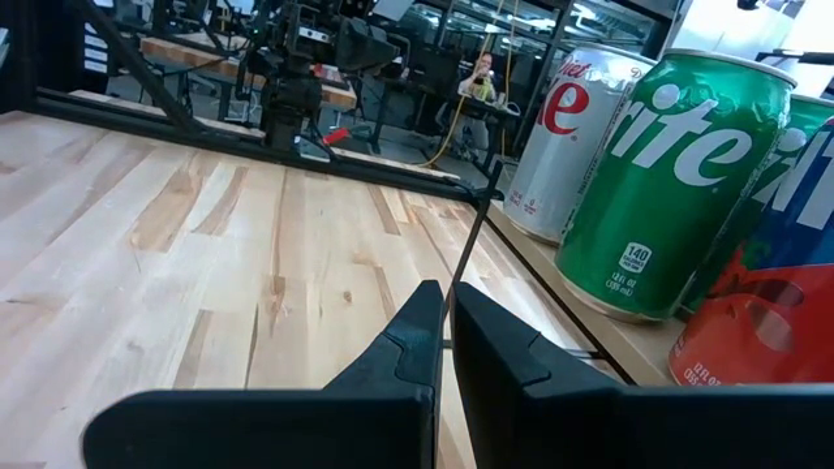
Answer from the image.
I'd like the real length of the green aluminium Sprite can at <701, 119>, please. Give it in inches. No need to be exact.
I'd guess 5 inches.

